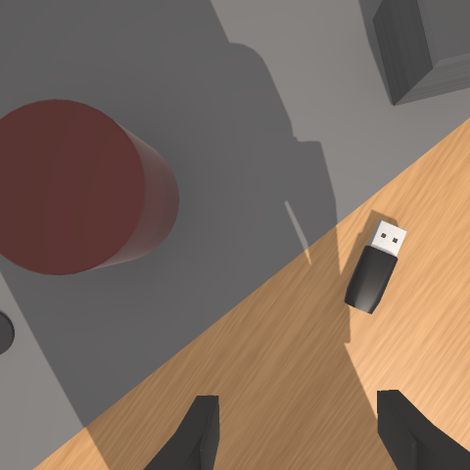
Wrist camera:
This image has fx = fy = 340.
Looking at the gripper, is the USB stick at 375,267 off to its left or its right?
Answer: For the USB stick at 375,267, it's right.
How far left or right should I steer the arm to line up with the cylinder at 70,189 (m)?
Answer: 0.071 m to the left, more or less.
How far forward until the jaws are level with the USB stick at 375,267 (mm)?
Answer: Roughly 23 mm ahead of the tips.
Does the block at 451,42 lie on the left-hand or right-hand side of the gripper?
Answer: I'd say right.
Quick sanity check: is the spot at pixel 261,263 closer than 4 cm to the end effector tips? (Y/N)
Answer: N.
